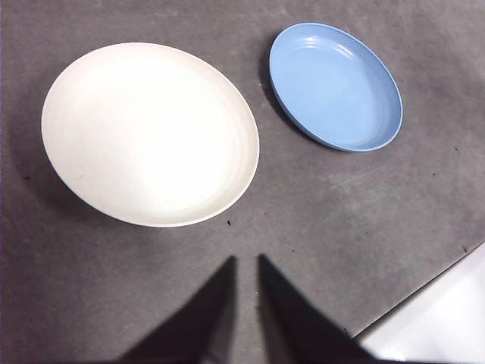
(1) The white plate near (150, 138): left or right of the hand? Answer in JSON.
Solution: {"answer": "left"}
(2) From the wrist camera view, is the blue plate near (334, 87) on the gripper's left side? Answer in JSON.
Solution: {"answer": false}
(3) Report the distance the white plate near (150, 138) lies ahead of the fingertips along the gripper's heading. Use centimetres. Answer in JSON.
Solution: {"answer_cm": 23.7}
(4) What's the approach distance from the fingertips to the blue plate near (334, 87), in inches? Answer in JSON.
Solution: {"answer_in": 15.5}
